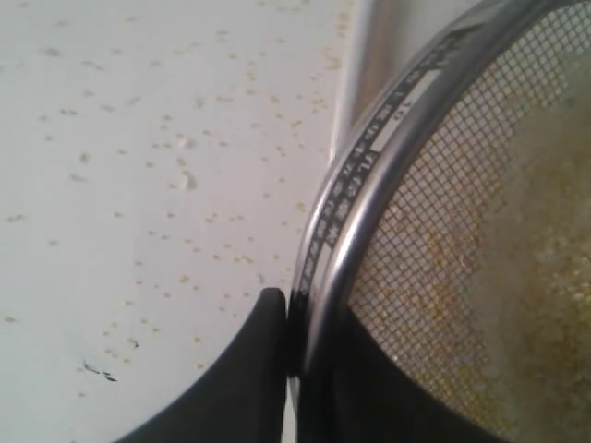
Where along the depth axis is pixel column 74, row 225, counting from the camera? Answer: 168 mm
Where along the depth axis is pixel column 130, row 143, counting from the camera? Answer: 168 mm
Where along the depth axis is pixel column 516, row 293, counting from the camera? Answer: 140 mm
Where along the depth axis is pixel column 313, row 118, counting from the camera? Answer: 179 mm
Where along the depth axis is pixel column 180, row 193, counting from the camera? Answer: 174 mm
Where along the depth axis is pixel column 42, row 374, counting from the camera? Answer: 173 mm
